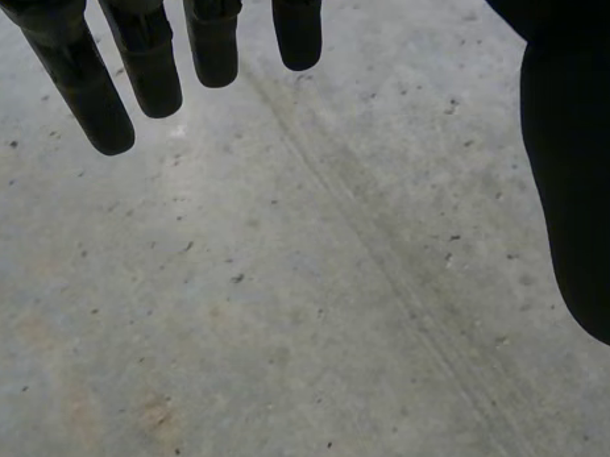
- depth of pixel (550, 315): 18.9 inches.
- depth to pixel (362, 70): 25.0 inches.
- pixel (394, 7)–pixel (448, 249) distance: 14.2 inches.
